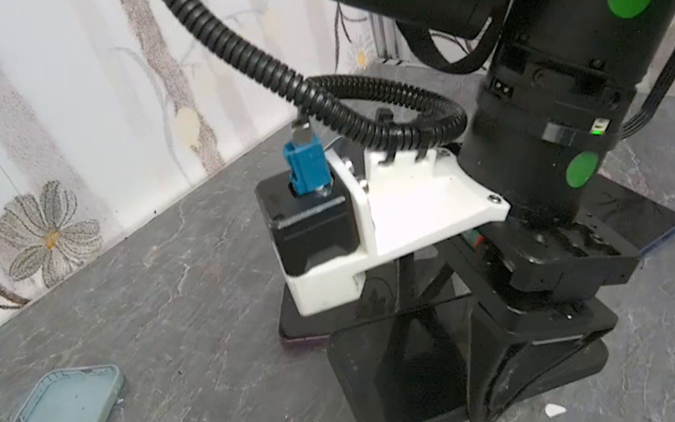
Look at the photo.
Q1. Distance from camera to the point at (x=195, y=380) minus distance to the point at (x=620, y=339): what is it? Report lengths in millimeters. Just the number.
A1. 55

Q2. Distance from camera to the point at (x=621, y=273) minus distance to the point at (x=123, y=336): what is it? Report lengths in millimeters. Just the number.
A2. -254

